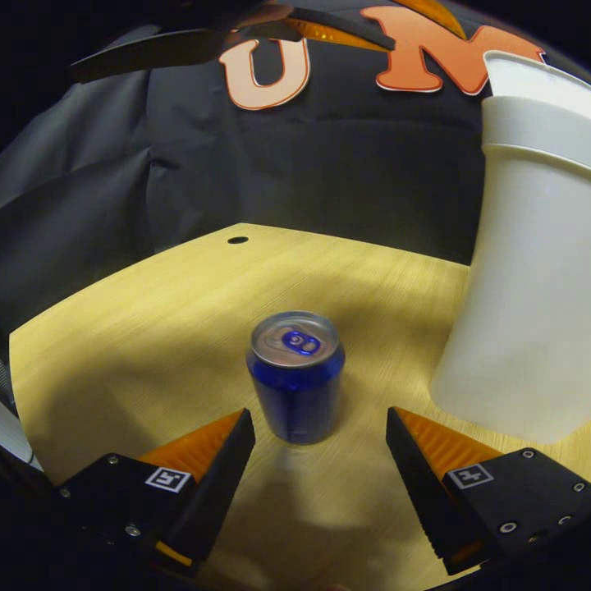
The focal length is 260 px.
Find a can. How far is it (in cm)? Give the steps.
Location: (297, 355)
Edge pixels: (249, 370), (338, 383)
Apparent size = sqrt((338 - 249)^2 + (383 - 370)^2) = 90 px
Physical size: about 5.1 cm
Depth = focal length * physical size / apparent size = 260 * 5.1 / 90 = 14.7 cm
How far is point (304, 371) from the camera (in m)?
0.13
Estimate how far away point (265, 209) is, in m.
0.63
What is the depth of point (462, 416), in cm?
19.2
